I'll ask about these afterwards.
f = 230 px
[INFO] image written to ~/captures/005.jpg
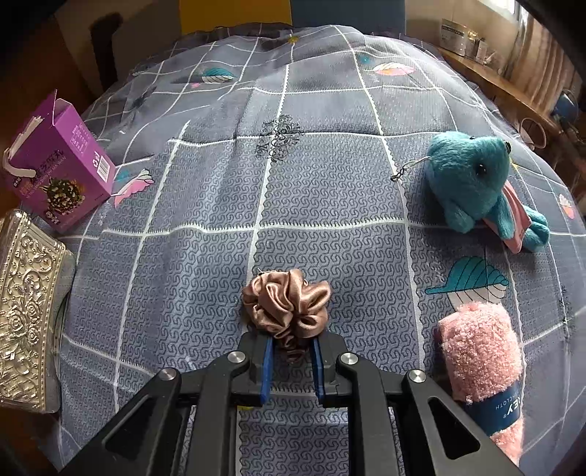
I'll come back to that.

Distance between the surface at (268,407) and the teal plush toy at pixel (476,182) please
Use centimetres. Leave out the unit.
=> 19.1
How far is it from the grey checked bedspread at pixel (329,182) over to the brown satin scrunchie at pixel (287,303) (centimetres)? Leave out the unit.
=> 10.8
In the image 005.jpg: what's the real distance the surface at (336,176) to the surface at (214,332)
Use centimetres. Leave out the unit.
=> 14.3
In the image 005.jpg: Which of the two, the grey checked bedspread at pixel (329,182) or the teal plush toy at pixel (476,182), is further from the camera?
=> grey checked bedspread
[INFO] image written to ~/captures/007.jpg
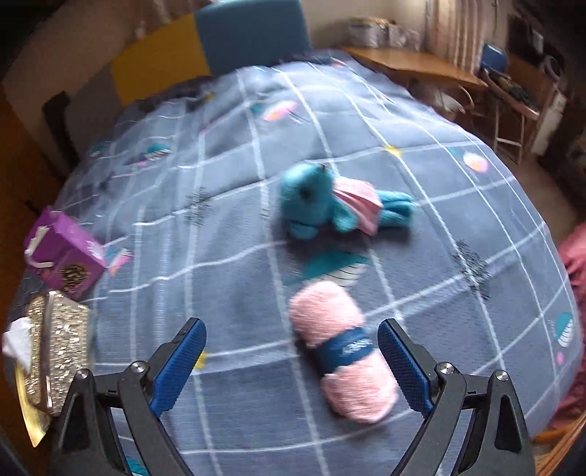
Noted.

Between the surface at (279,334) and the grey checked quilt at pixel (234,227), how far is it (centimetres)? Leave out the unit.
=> 14.4
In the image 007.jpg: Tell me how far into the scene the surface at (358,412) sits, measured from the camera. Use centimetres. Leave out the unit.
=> 13.2
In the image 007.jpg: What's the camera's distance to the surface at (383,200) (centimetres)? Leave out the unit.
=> 23.2
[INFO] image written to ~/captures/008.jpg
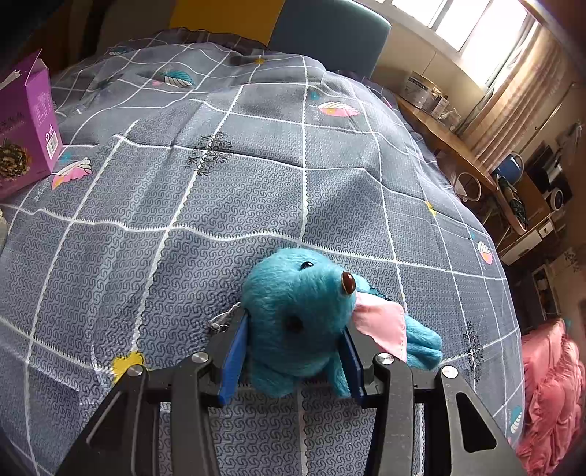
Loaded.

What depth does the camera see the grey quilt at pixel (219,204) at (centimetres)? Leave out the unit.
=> 17.7
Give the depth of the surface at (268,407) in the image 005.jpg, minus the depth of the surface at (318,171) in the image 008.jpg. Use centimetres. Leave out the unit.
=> -12.9
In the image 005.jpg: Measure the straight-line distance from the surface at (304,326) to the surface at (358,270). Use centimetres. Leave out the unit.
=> 6.0
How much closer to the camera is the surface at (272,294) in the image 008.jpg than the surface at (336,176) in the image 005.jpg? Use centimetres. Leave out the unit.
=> 6.0
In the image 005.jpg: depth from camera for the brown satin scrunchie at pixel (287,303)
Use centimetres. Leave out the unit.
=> 9.5
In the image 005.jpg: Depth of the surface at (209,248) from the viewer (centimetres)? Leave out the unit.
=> 14.9
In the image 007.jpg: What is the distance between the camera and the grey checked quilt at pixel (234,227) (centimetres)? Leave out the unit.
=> 27.5
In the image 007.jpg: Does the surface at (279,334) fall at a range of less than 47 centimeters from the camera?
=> Yes.
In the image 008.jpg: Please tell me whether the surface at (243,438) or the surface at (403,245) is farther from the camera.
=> surface at (403,245)
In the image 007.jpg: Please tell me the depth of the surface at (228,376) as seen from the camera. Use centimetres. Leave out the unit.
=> 19.2
